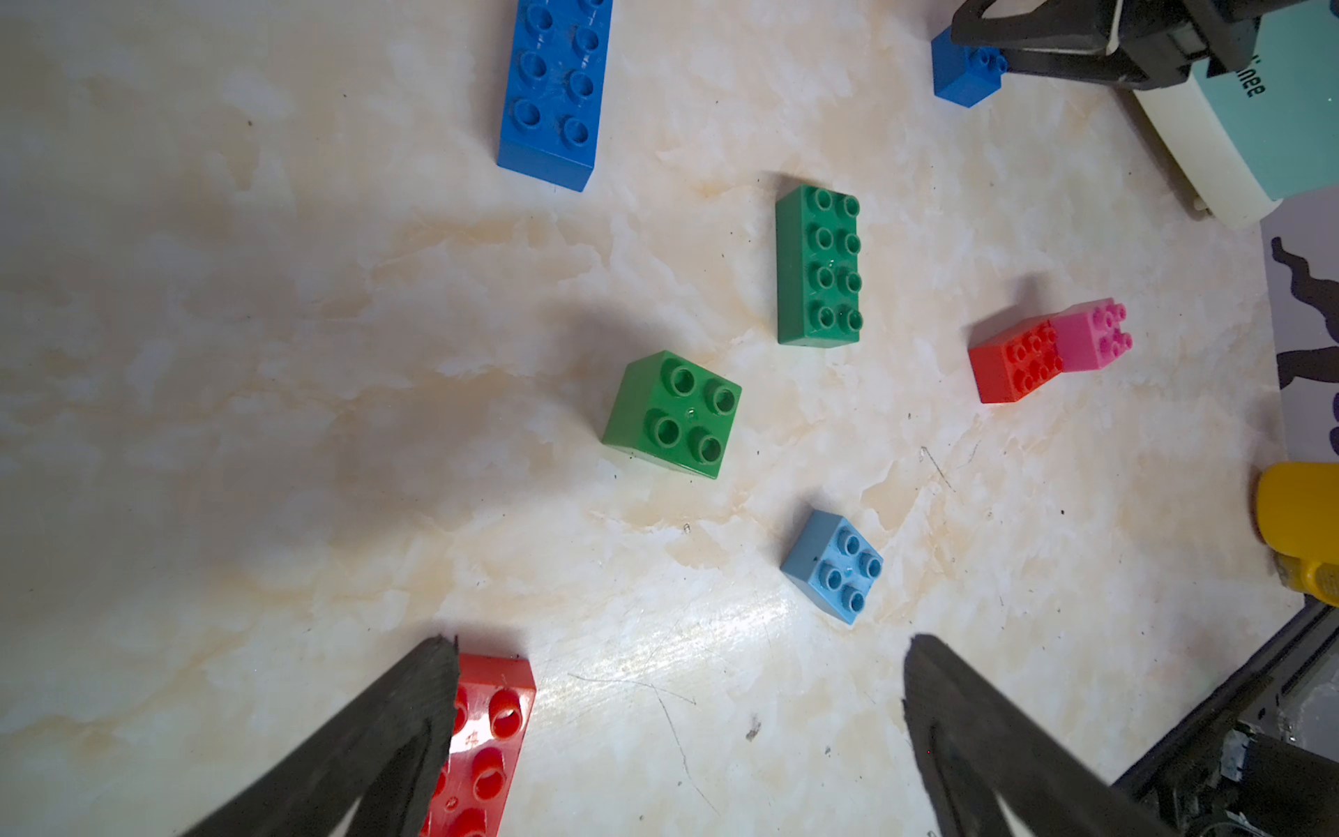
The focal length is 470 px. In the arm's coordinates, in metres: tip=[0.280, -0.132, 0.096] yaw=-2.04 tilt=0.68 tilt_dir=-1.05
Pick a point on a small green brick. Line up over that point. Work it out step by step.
Small green brick: pixel (676, 405)
Where the gripper would land: (579, 571)
Gap right in the picture ≈ 0.023 m
Gap up in the picture ≈ 0.055 m
Picture right, in the arm's axes = (cos(yaw), sin(yaw)) = (cos(-2.04), sin(-2.04)) = (-0.452, -0.892)
Picture up, in the arm's axes = (-sin(yaw), cos(yaw)) = (0.892, -0.452)
Move = gap right × picture right + gap up × picture up = 0.023 × (-0.452, -0.892) + 0.055 × (0.892, -0.452) = (0.039, -0.045) m
New position = tip + move = (0.280, -0.132) + (0.039, -0.045) = (0.319, -0.177) m
Length of the move = √(0.039² + (-0.045)²) = 0.060 m
Lined up to begin with (within 0.02 m)? 0.060 ≥ 0.02, so no
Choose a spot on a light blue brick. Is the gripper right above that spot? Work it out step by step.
Light blue brick: pixel (834, 565)
Where the gripper would land: (579, 571)
Gap right in the picture ≈ 0.104 m
Gap up in the picture ≈ -0.003 m
Picture right, in the arm's axes = (cos(yaw), sin(yaw)) = (cos(-2.04), sin(-2.04)) = (-0.452, -0.892)
Picture up, in the arm's axes = (-sin(yaw), cos(yaw)) = (0.892, -0.452)
Move = gap right × picture right + gap up × picture up = 0.104 × (-0.452, -0.892) + (-0.003) × (0.892, -0.452) = (-0.050, -0.091) m
New position = tip + move = (0.280, -0.132) + (-0.050, -0.091) = (0.230, -0.223) m
Length of the move = √((-0.050)² + (-0.091)²) = 0.104 m
Lined up (within 0.02 m)? 0.104 ≥ 0.02, so no
